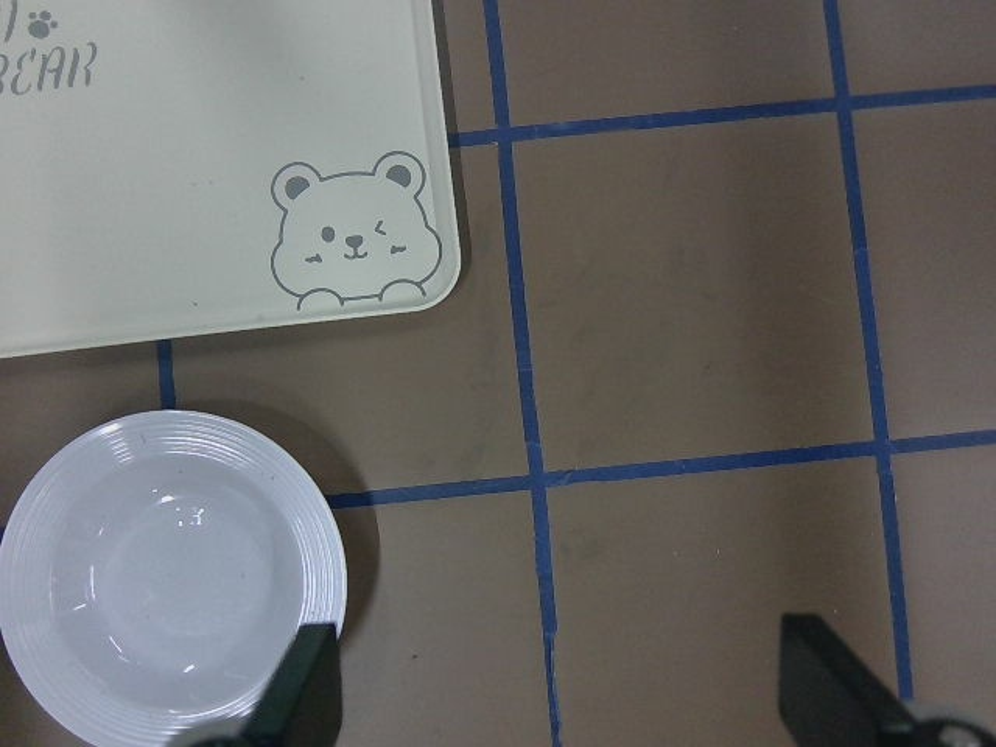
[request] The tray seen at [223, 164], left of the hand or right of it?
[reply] Left
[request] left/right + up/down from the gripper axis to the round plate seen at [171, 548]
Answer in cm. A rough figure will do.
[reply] Left 23 cm and down 10 cm
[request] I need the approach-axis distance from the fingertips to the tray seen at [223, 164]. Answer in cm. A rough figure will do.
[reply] 35 cm
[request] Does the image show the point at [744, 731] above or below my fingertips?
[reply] Below
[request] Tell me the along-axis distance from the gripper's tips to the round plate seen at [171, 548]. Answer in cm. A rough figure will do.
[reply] 32 cm
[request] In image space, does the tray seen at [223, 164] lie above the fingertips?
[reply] Yes
